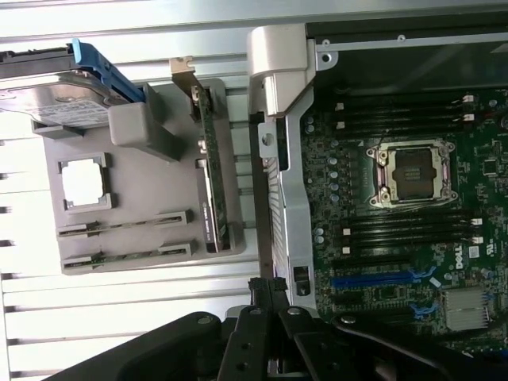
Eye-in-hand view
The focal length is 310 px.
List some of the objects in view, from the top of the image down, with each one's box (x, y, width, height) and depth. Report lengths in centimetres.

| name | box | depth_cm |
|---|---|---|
| open metal computer case | [248, 11, 260, 323] | 35.2 |
| hard drive | [0, 39, 144, 90] | 23.2 |
| green expansion card | [193, 86, 37, 166] | 29.1 |
| green expansion card | [301, 90, 207, 262] | 35.3 |

